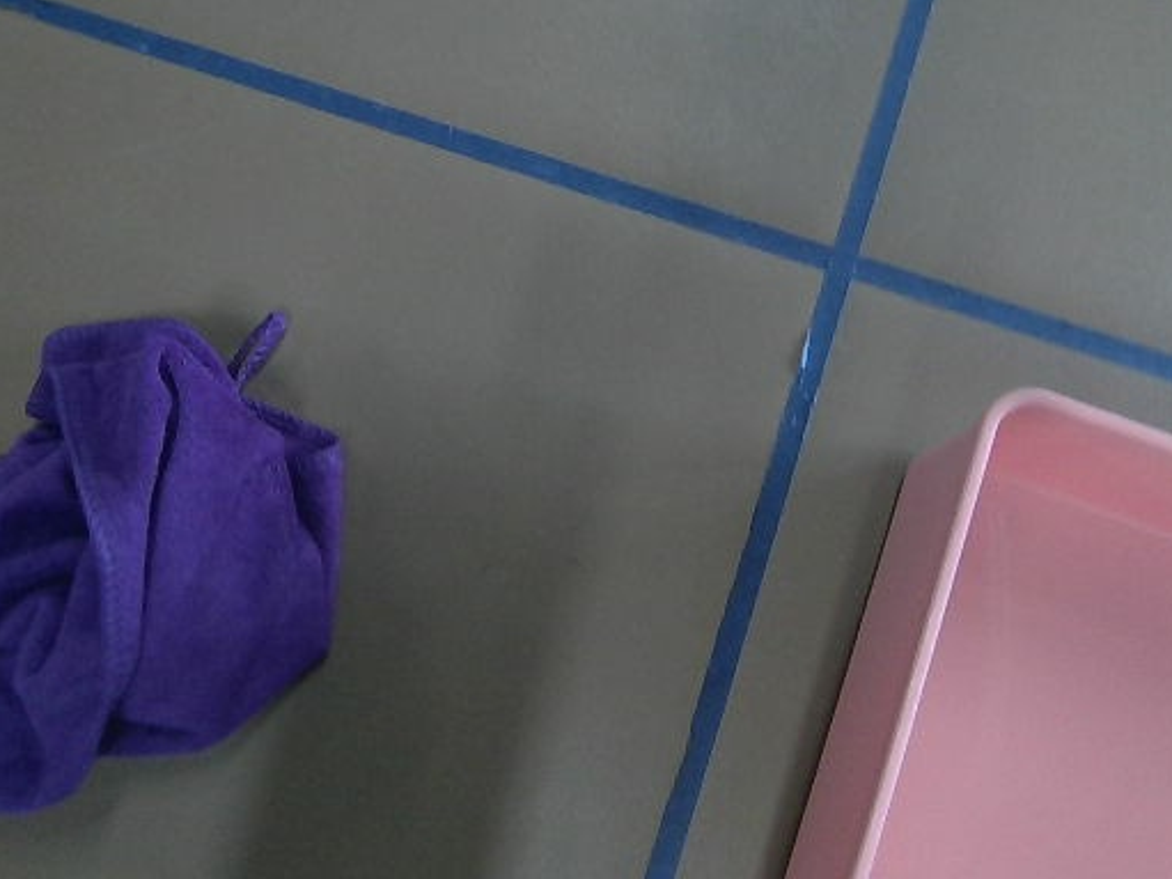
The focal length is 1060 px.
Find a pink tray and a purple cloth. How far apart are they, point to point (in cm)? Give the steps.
Pink tray: at (1097, 685), depth ≈ 37.4 cm
Purple cloth: at (118, 586), depth ≈ 32.7 cm
Gap in the image plane ≈ 32.7 cm
Depth gap = 37.4 - 32.7 = 4.7 cm
Straight-line distance = √(gap in the image plane² + depth gap²) = √(32.7² + 4.7²) = 33.0 cm
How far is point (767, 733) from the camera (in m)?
0.378
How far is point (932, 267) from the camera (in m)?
0.408
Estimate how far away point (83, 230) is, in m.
0.408
